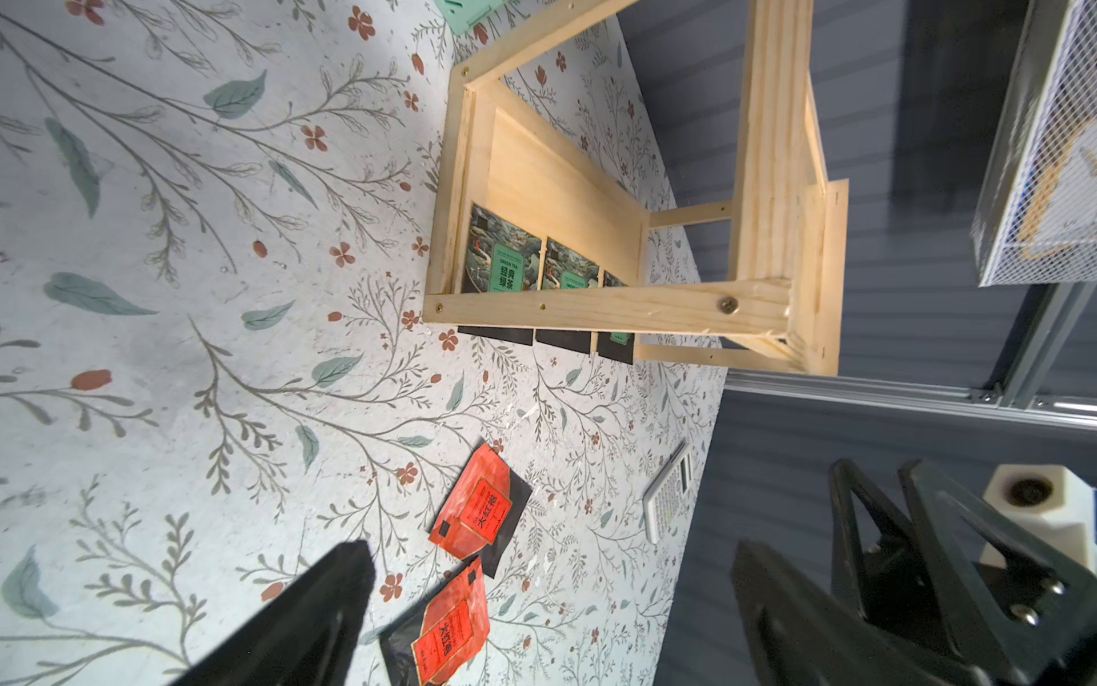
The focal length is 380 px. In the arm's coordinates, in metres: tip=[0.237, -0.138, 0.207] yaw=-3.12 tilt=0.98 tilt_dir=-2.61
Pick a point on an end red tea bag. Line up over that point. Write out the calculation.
End red tea bag: at (485, 503)
Where the gripper would land: (273, 430)
Error right in the image ≈ 0.150 m
Error up in the image ≈ -0.091 m
Image right, in the arm's axes = (cos(yaw), sin(yaw)) = (cos(-3.12), sin(-3.12)) = (-1.000, -0.022)
Image up, in the arm's axes = (-sin(yaw), cos(yaw)) = (0.022, -1.000)
Move = error right × image right + error up × image up = 0.150 × (-1.000, -0.022) + (-0.091) × (0.022, -1.000) = (-0.152, 0.088) m
Target = tip + move = (0.237, -0.138) + (-0.152, 0.088) = (0.085, -0.050) m
Length of the move = √((-0.152)² + 0.088²) = 0.176 m
Already lined up (within 0.02 m)? 0.176 ≥ 0.02, so no
